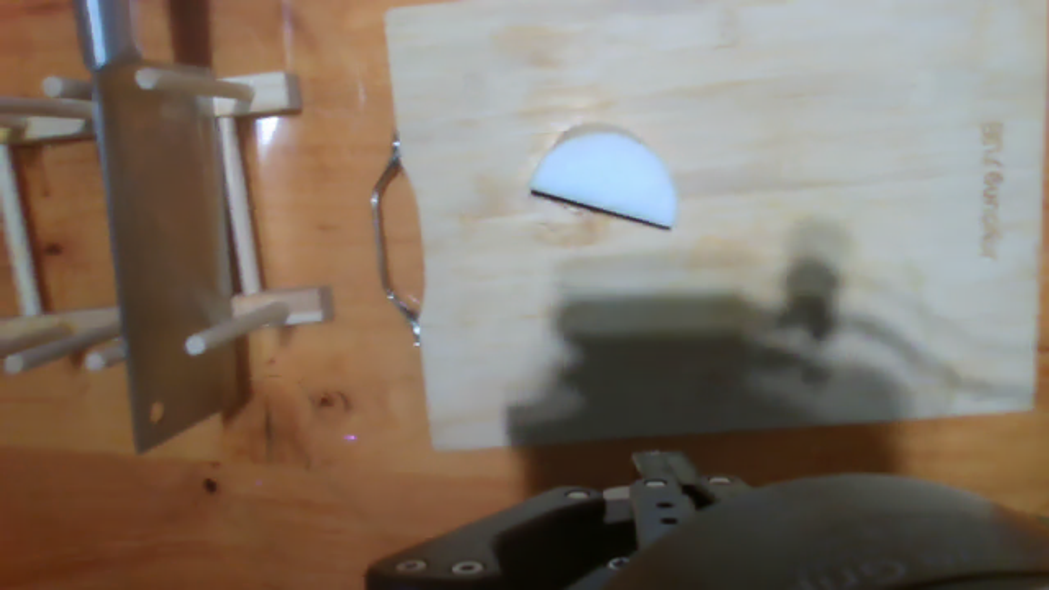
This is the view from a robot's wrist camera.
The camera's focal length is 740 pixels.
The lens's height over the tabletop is 0.414 m.
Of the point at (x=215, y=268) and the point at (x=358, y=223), the point at (x=215, y=268) is higher.
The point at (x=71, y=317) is 0.016 m above the tabletop.
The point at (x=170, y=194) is 0.061 m above the tabletop.
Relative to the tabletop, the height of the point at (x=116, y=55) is 0.094 m.
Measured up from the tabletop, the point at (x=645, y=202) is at 0.042 m.
